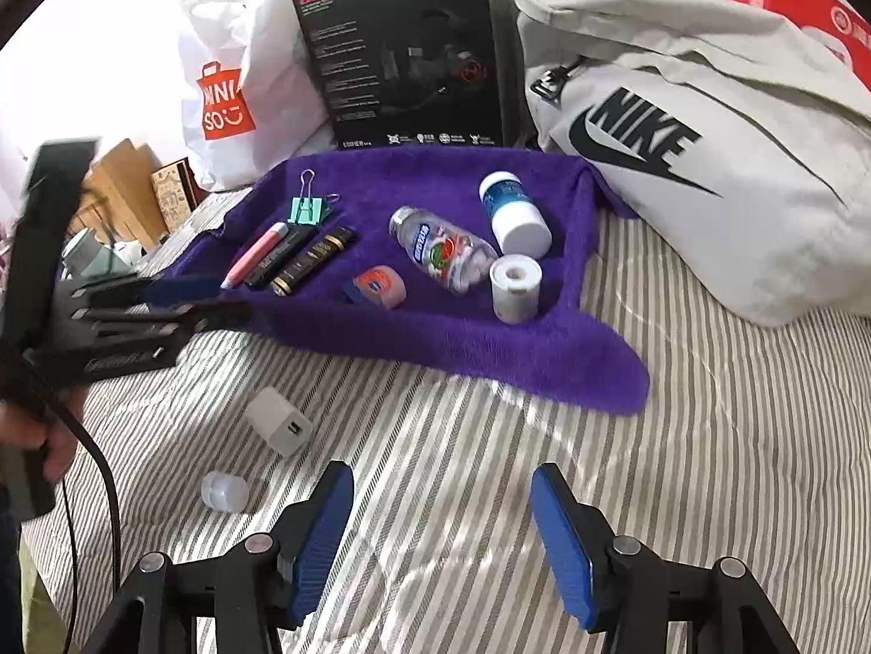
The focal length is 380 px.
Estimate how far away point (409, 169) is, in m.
0.327
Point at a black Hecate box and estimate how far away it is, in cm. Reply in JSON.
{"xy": [405, 51], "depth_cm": 27.9}
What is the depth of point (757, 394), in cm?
17.6
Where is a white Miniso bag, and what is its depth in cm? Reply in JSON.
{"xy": [232, 94], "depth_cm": 28.5}
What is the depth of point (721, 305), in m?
0.217
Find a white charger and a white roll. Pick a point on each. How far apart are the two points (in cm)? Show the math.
White charger: at (279, 425), depth ≈ 19.1 cm
White roll: at (516, 286), depth ≈ 20.3 cm
Offset in the image plane ≈ 14.9 cm
Depth offset = 20.3 − 19.1 = 1.2 cm
Straight-line distance = √(offset in the image plane² + depth offset²) = √(14.9² + 1.2²) = 14.9 cm
